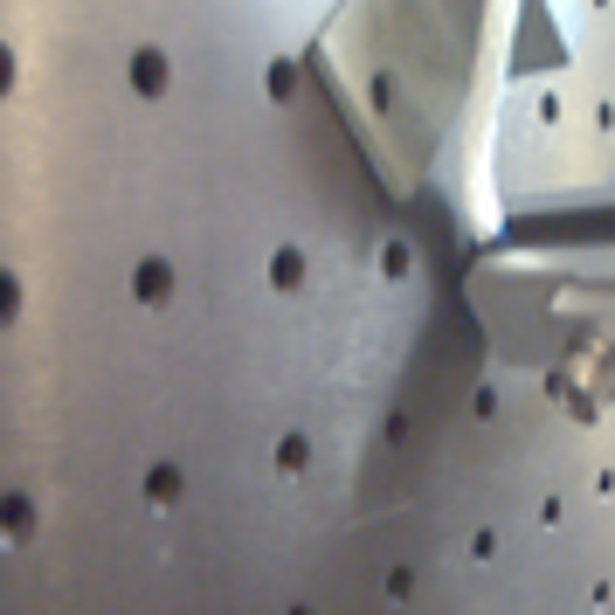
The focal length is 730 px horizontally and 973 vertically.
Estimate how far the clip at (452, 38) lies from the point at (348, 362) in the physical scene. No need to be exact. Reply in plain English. The distance is about 52 millimeters.
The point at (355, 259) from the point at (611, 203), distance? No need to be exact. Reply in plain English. ~46 millimeters
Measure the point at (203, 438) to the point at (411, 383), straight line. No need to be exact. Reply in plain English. Approximately 44 millimeters.
